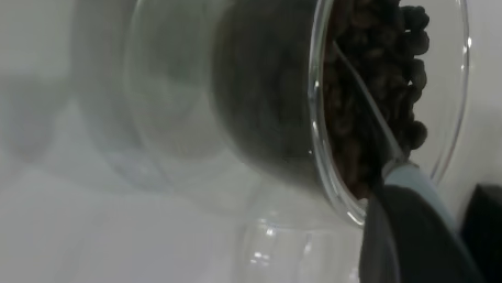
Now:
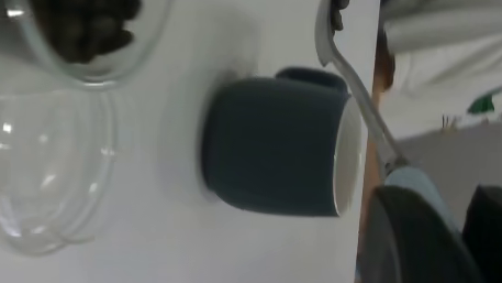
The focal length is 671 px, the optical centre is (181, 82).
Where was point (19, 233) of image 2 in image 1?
out of view
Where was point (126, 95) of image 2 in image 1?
hidden
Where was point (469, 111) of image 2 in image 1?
out of view
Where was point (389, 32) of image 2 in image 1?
out of view
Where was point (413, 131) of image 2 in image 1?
out of view
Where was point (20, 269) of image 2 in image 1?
out of view
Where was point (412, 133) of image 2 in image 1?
out of view
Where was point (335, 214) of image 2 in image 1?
out of view
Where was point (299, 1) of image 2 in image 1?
out of view
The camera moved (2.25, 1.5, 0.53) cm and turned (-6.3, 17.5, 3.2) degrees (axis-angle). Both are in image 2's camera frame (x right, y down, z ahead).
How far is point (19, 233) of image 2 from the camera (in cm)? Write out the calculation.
Match in image 1: out of view, so can't triangulate
Estimated depth ≈ 28.9 cm
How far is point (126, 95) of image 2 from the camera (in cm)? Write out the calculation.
Match in image 1: hidden, so can't triangulate
Estimated depth ≈ 36.0 cm
